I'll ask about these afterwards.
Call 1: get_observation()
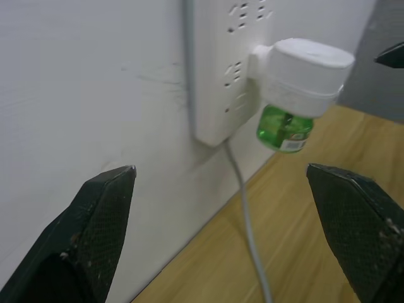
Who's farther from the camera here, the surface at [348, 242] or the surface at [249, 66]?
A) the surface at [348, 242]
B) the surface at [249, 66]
B
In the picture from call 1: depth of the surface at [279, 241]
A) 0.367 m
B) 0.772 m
A
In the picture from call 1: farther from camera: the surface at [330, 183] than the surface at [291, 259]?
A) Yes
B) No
B
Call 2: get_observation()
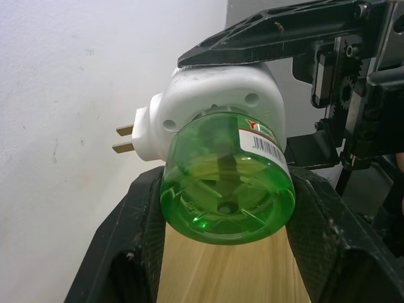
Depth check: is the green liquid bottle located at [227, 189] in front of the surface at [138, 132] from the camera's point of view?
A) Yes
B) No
A
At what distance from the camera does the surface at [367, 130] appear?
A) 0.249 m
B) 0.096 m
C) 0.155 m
B
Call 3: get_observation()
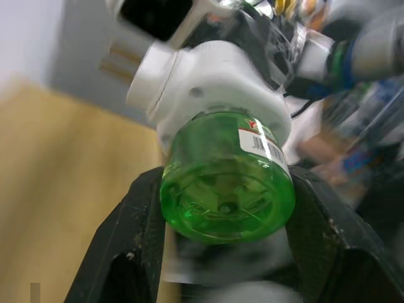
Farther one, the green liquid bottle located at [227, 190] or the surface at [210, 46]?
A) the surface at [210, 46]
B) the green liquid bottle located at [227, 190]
A
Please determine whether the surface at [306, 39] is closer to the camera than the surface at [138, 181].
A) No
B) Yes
A
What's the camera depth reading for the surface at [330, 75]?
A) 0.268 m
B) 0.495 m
A
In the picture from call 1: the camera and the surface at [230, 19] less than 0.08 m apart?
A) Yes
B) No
B
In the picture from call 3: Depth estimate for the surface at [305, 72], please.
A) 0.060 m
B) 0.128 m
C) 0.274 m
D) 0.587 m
C
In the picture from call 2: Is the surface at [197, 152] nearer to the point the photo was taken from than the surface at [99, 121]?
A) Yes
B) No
A
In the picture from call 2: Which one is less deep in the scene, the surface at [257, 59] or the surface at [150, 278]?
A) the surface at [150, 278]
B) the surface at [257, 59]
A
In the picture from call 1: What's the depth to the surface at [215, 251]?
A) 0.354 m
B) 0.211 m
A
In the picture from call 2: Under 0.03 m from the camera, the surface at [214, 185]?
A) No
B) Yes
A
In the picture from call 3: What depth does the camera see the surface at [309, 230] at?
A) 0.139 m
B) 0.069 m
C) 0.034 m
B
